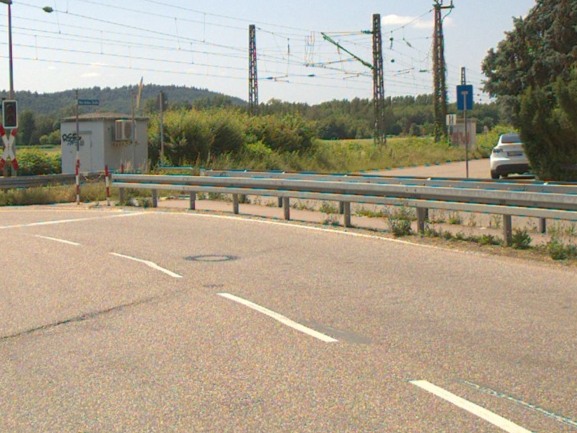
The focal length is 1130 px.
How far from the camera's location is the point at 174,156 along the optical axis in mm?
39966

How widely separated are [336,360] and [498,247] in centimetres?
787

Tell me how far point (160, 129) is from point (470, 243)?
84.6ft

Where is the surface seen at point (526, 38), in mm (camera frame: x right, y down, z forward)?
(6189, -4425, 29745)

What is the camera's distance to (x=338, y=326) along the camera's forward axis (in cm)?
949

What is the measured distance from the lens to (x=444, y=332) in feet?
30.5

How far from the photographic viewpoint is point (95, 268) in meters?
13.9

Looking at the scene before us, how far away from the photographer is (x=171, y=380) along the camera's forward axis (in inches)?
292

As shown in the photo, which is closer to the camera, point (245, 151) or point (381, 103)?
point (245, 151)

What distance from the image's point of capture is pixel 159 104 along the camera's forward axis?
3529 centimetres

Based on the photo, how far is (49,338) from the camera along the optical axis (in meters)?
9.11

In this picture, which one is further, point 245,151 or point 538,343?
point 245,151

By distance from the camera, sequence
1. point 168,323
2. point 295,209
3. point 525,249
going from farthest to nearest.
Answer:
point 295,209
point 525,249
point 168,323

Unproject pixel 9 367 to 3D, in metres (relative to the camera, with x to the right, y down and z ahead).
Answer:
(-1.97, 1.01, 7.96)

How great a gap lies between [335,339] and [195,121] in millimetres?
31734

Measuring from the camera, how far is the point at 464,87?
35.4 m

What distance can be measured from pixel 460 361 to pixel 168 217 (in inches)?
575

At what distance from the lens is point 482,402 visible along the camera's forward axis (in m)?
6.80

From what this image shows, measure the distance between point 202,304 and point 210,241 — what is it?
20.9ft

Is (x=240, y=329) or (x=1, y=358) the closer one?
(x=1, y=358)

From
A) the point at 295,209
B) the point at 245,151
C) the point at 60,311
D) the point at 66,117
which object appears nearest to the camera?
the point at 60,311

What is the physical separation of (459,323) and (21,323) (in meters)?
3.82

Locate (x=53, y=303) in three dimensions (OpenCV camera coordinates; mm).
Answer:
(-2268, 804, 10884)
